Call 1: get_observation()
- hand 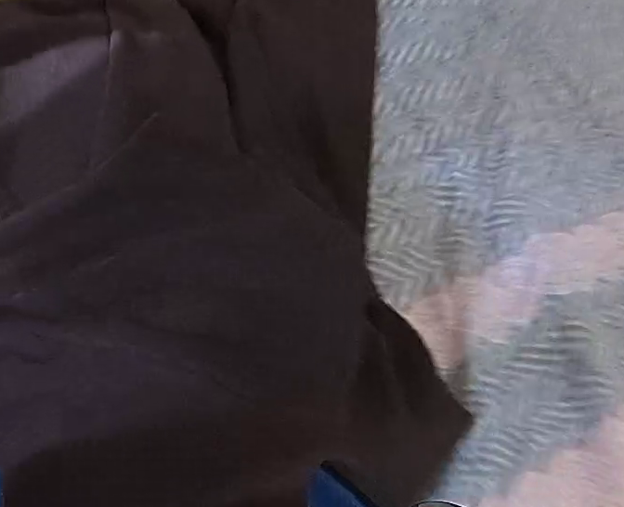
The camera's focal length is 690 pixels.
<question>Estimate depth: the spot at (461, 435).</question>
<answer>24.9 cm.</answer>
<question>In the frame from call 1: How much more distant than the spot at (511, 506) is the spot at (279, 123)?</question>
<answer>6.6 cm.</answer>
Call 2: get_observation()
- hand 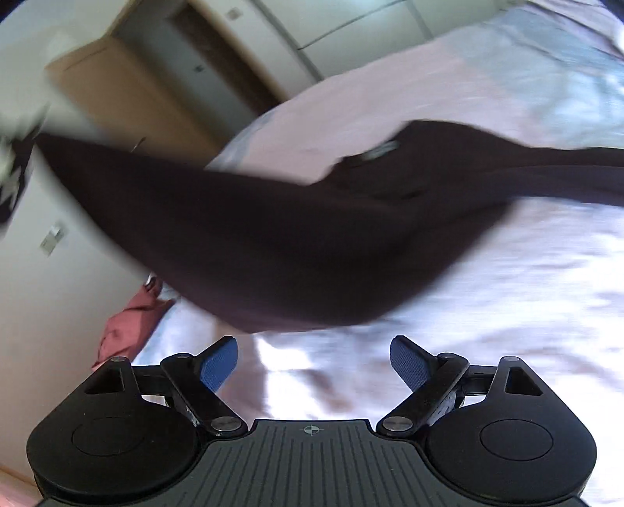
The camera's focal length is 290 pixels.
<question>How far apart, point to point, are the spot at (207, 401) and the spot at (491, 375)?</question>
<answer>8.7 cm.</answer>
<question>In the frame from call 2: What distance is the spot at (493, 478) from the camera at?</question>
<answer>3.6 cm.</answer>
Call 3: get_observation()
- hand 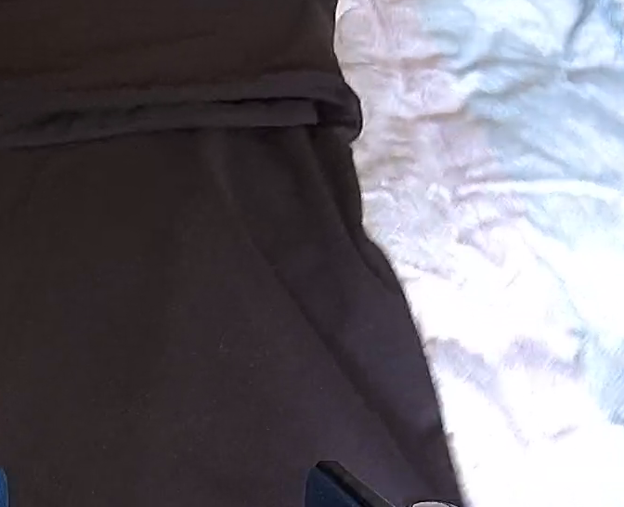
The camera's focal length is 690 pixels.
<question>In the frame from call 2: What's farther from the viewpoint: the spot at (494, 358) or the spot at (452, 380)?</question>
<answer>The spot at (494, 358).</answer>
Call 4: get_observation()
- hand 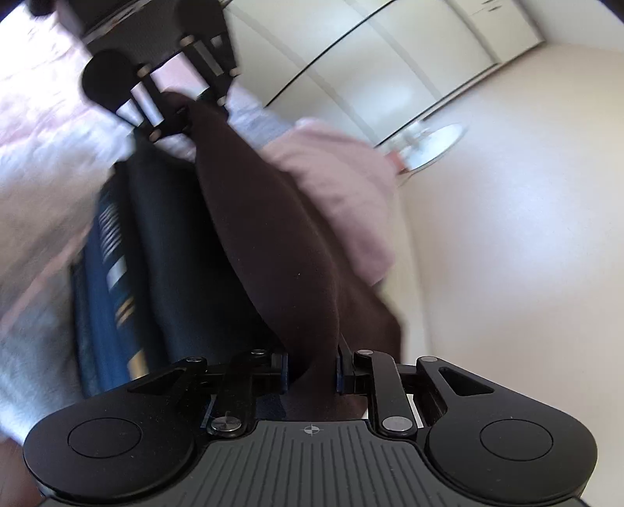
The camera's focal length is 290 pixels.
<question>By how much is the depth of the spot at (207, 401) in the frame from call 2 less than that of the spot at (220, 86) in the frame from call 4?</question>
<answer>12.5 cm.</answer>
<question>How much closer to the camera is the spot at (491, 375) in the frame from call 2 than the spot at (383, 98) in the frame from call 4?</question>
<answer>170.4 cm.</answer>
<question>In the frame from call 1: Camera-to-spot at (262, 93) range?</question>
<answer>31.1 cm.</answer>
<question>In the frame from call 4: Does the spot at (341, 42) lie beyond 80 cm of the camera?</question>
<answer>Yes.</answer>
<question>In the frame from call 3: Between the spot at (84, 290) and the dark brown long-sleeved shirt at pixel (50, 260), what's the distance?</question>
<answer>3.1 cm.</answer>
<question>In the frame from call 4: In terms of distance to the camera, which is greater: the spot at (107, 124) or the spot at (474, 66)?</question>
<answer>The spot at (474, 66).</answer>
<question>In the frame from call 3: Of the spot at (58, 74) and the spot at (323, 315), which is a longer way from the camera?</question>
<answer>The spot at (58, 74).</answer>
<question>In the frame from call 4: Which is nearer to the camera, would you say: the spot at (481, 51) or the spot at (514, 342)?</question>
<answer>The spot at (514, 342).</answer>
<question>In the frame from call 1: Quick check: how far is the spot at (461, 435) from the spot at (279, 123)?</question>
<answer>15.4 cm.</answer>
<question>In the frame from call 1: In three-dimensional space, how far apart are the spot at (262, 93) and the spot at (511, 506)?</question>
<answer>20.4 cm.</answer>
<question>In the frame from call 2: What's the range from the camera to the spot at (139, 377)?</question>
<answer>7.6 cm.</answer>
